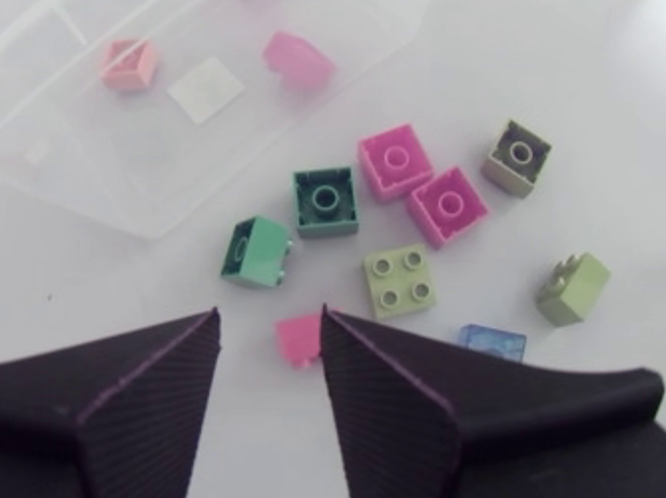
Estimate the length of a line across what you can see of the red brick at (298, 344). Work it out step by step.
True span ~ 2.3 cm
Edge pixels: (298, 317), (298, 367)
Apparent span = 367 - 317 = 50 px
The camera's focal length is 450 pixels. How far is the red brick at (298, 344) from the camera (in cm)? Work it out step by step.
Distance = focal length * true span / apparent span = 450 * 2.3 / 50 = 20.7 cm
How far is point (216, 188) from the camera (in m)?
0.26
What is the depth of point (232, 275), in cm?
21.9
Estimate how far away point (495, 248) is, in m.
0.23
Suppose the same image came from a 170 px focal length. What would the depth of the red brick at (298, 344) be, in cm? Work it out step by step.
Distance = focal length * true span / apparent span = 170 * 2.3 / 50 = 7.8 cm
